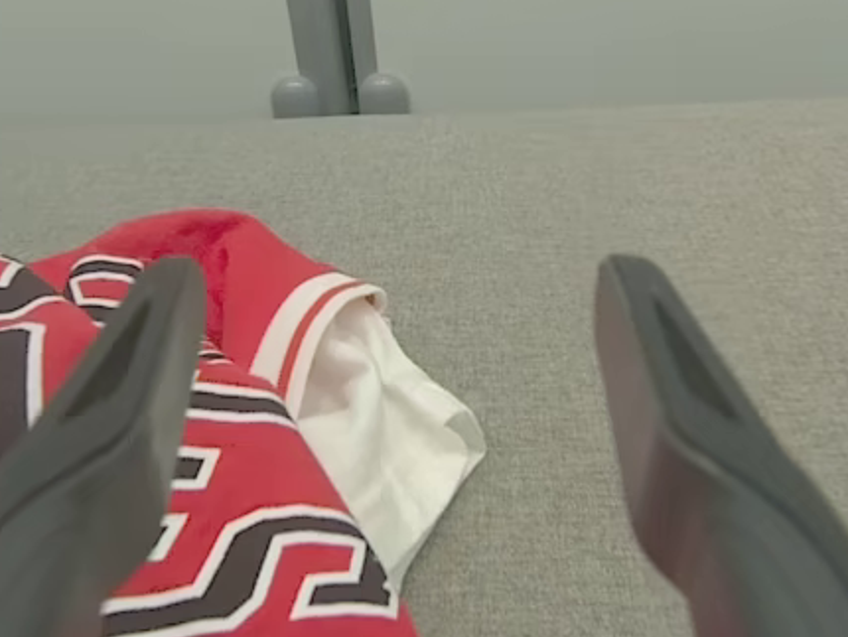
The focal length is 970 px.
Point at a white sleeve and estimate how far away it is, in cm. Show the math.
Location: (393, 434)
Opposite edges: (326, 326), (442, 512)
Apparent size = sqrt((442 - 326)**2 + (512 - 326)**2) = 219 px
True size ~ 5.3 cm
Distance = focal length * true size / apparent size = 970 * 5.3 / 219 = 23.5 cm
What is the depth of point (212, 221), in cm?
28.7
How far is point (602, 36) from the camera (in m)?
0.736
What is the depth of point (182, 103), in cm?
80.3
